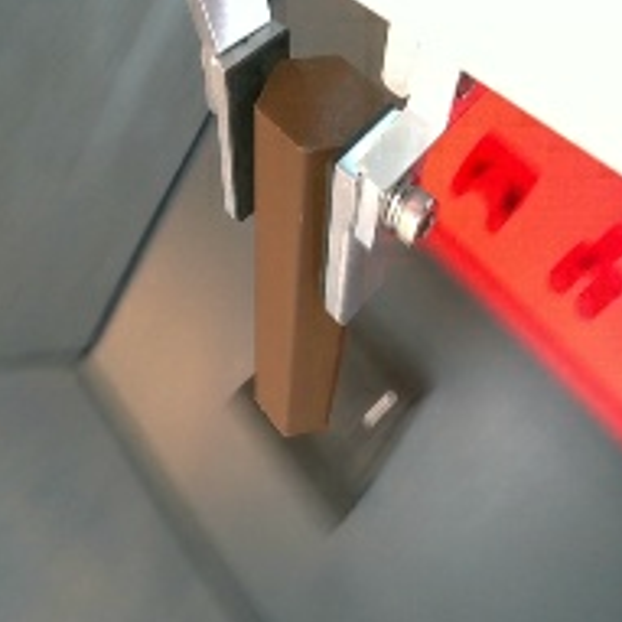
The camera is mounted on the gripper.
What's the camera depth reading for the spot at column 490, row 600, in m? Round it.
I'd say 0.38 metres.

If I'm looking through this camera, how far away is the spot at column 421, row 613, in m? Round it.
It's 0.40 metres away.

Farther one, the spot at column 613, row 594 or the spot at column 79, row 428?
The spot at column 79, row 428 is further.

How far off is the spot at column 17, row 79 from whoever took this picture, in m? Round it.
Approximately 0.44 metres.

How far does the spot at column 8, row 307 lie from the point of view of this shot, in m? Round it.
Somewhere near 0.50 metres.

